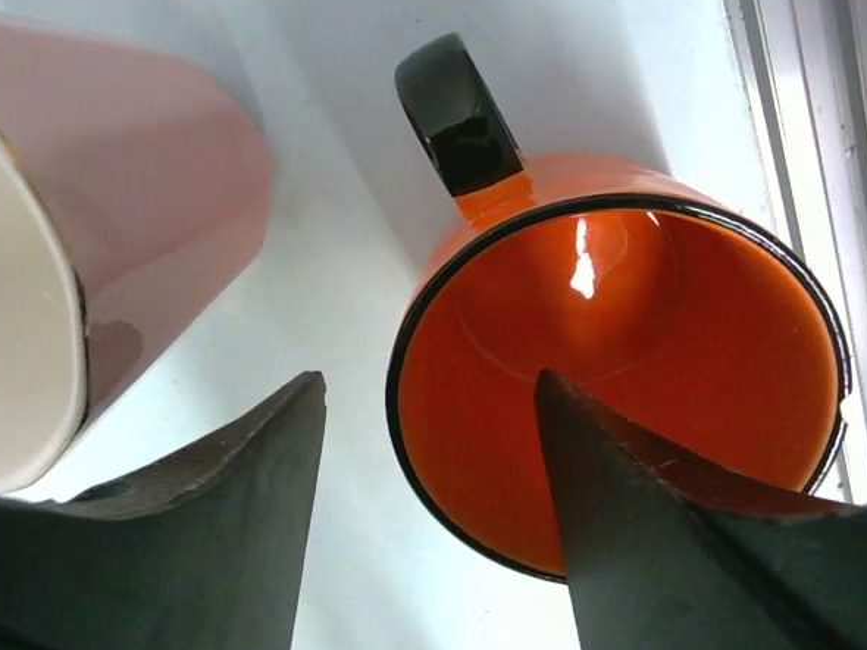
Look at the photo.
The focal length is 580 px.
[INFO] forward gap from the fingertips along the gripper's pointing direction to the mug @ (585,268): 44mm
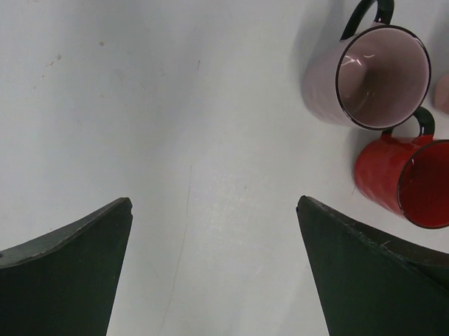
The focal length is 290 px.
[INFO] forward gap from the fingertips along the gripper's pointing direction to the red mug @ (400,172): 86mm
